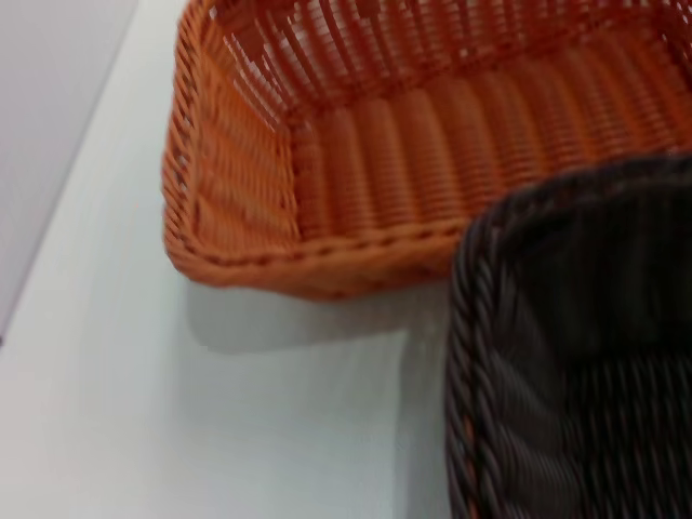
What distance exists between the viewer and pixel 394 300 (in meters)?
0.376

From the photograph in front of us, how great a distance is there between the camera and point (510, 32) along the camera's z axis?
1.421ft

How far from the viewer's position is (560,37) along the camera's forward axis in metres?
0.429
